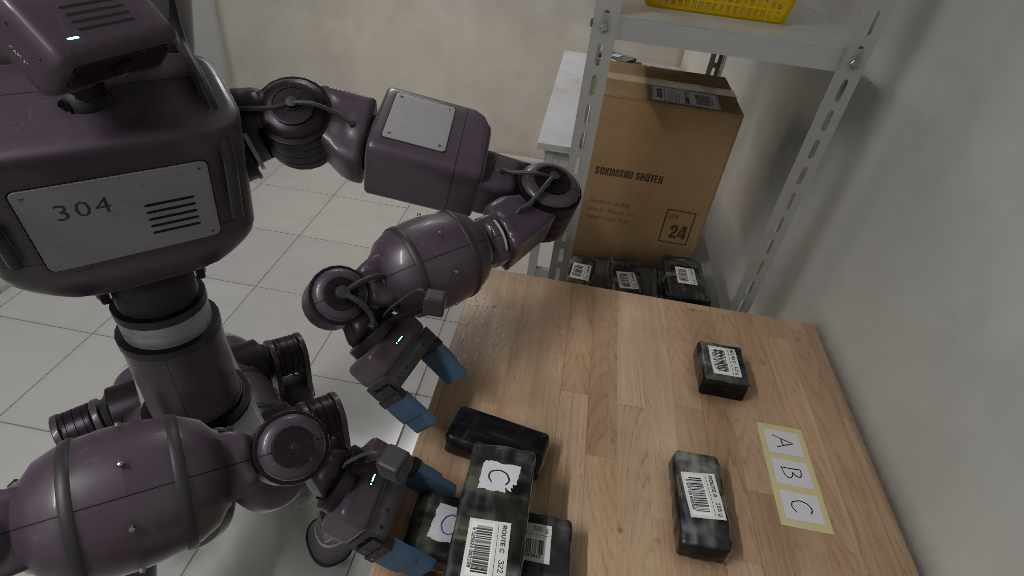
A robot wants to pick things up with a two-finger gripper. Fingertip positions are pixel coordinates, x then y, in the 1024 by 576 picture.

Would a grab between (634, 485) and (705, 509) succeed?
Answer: No

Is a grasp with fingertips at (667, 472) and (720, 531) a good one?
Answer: No

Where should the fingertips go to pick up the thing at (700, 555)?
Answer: [[657, 491], [730, 512]]

